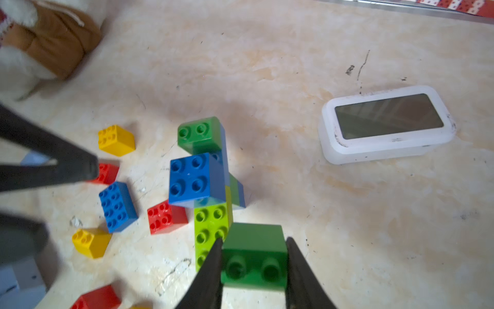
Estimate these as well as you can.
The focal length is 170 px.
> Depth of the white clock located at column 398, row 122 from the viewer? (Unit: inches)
7.9 in.
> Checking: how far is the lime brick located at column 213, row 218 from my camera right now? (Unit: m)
0.149 m.
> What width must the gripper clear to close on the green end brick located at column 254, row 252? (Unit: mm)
31 mm.
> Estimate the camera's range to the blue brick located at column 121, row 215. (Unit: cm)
24.9 cm.
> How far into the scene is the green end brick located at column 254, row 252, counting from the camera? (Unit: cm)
8.2 cm.
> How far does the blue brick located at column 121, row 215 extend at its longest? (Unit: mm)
67 mm.
